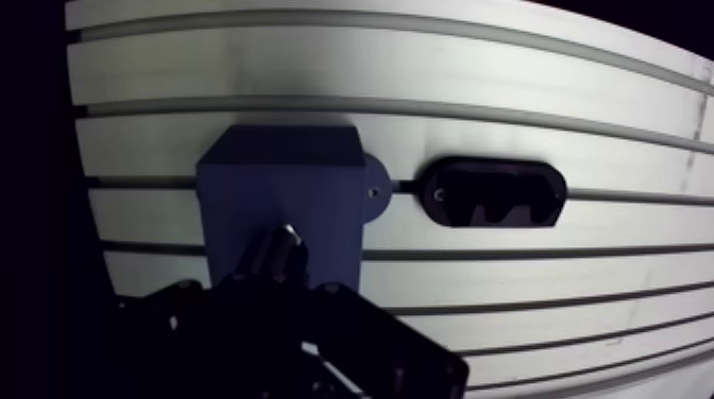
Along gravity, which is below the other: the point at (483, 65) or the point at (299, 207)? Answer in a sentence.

The point at (483, 65) is lower.

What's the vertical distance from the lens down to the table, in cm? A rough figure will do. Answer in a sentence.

The camera is at 23cm.

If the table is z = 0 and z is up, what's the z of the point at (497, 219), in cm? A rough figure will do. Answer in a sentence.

Its height is 4cm.

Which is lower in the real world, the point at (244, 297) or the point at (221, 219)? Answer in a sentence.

The point at (221, 219) is lower.

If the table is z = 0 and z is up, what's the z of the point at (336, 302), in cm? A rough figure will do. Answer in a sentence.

It's 13cm up.

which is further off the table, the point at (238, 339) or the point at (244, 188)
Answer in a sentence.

The point at (238, 339) is higher.

